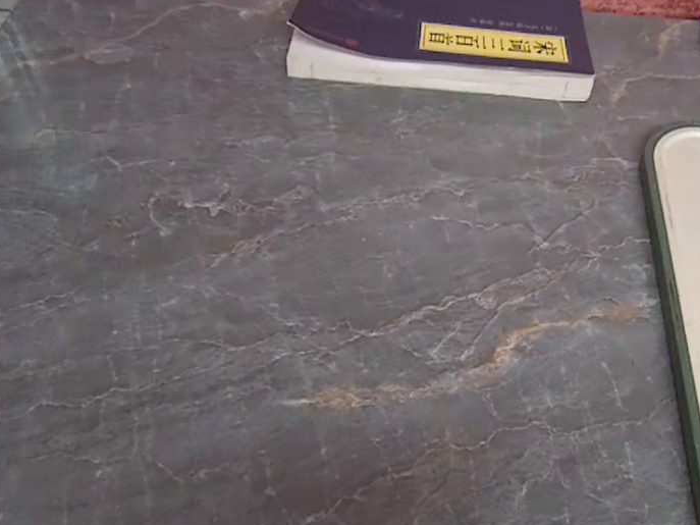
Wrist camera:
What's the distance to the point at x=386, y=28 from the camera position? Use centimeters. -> 44.0
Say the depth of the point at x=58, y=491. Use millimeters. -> 281
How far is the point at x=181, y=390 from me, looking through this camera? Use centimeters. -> 30.5
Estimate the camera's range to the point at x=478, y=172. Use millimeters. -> 379
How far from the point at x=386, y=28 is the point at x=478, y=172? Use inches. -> 4.6
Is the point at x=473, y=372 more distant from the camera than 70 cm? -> Nope
